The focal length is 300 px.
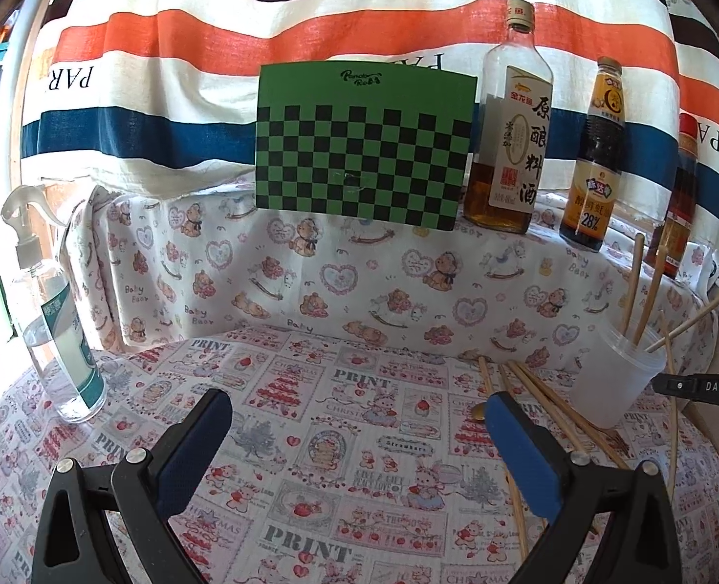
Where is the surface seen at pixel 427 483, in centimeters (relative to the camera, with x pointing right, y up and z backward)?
(5.0, -13.8, -18.1)

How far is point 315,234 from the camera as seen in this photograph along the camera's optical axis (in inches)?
10.88

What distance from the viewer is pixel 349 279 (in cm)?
28.8

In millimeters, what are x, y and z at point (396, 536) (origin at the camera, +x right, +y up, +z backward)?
(24, -155, -143)

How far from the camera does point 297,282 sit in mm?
299

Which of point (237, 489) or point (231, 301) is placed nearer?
point (237, 489)

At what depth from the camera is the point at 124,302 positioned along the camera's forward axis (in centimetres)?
32.6

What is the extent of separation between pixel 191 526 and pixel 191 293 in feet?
0.835

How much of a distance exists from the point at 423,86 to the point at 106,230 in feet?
1.370

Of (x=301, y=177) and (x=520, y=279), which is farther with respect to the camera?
(x=520, y=279)

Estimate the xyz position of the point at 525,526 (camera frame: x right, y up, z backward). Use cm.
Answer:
(12.1, -16.6, -14.1)

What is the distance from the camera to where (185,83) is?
22.3 cm

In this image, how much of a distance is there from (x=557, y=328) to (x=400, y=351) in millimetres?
185

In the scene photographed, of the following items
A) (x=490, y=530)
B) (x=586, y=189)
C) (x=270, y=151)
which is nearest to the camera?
(x=490, y=530)

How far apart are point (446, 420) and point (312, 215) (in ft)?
0.727

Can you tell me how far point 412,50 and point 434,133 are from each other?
0.574 ft

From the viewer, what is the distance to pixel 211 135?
0.874 feet

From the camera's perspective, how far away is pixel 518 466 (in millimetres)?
74

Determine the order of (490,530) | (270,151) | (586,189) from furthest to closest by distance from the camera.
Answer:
(586,189)
(270,151)
(490,530)

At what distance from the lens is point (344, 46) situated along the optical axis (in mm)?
256

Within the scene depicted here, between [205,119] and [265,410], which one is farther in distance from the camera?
[205,119]

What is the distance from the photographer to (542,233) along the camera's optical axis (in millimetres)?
291

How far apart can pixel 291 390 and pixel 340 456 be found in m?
0.081
